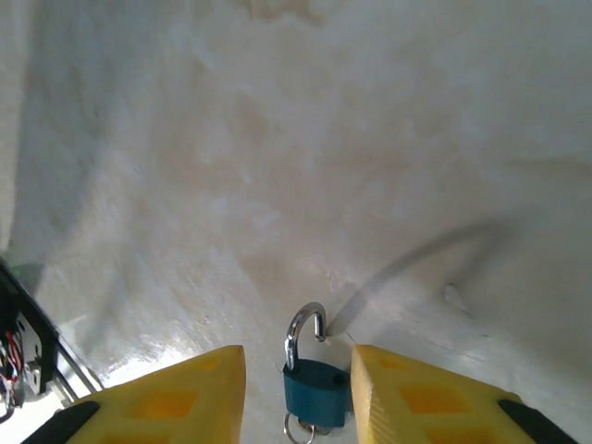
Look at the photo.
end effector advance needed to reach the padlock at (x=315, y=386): 2.4 centimeters
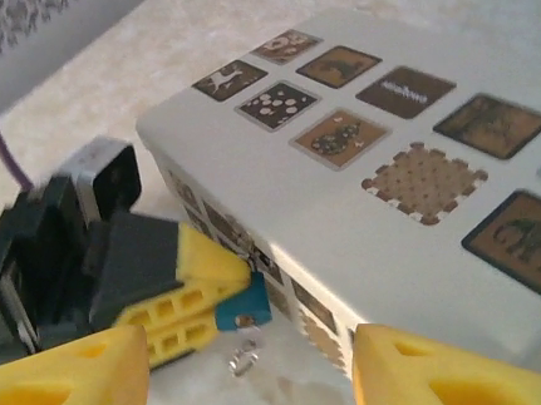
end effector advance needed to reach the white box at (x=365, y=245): 9.7 centimeters
